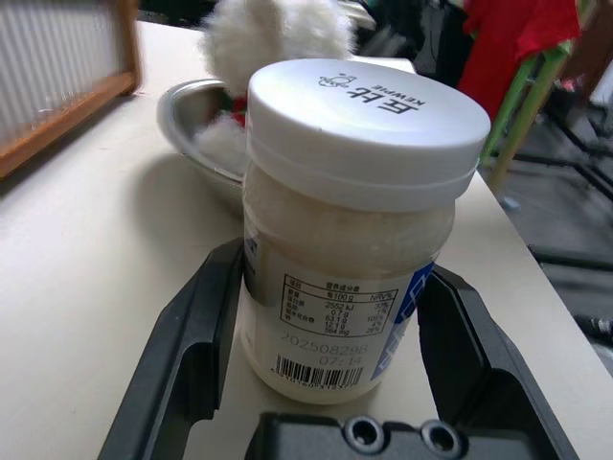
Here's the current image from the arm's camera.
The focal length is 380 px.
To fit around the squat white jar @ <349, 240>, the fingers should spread 46 mm.
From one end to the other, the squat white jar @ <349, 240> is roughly 96 mm.
